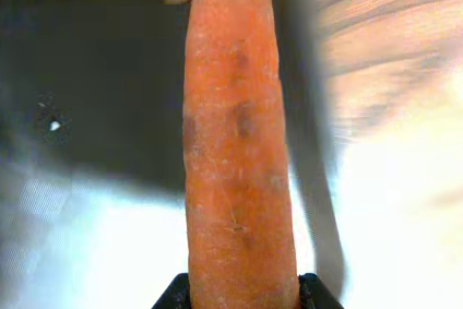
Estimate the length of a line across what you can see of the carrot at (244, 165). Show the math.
Real span: about 2.3 cm
Endpoints: (186, 168), (286, 163)
Span in pixels = sqrt((286 - 186)^2 + (168 - 163)^2) = 100 px
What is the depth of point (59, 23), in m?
0.101
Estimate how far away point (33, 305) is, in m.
0.130
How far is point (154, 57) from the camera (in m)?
0.108
